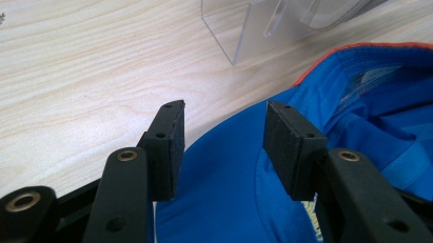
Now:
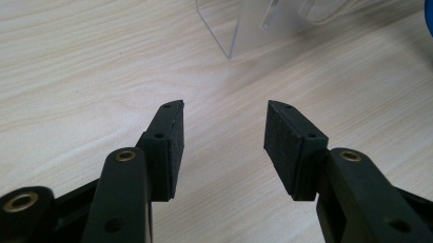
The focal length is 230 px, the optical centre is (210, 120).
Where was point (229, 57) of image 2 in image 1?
[233, 63]
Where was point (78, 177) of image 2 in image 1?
[86, 179]
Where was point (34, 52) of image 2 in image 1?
[44, 57]
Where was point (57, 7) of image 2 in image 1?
[66, 14]
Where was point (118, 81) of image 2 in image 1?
[125, 86]
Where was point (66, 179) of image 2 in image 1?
[75, 181]
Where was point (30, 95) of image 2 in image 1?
[40, 99]
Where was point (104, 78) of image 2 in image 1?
[112, 83]
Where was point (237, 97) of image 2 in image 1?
[241, 102]
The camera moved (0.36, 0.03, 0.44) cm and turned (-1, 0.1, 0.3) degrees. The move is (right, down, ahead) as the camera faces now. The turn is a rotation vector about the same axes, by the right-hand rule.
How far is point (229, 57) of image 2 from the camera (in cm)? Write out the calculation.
In image 1: (233, 63)
Lens distortion: small
With the camera's turn undone = (233, 63) rotated by (1, -0.1, -0.3) degrees = (232, 59)
Shift in x = 232 - 229 = 3 px, too small to triangulate
Depth ≈ 20.1 cm
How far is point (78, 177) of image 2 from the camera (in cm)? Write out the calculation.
In image 1: (86, 179)
Lens distortion: small
With the camera's turn undone = (86, 179) rotated by (1, -0.1, -0.3) degrees = (86, 175)
Shift in x = 86 - 78 = 8 px, too small to triangulate
Depth ≈ 15.7 cm
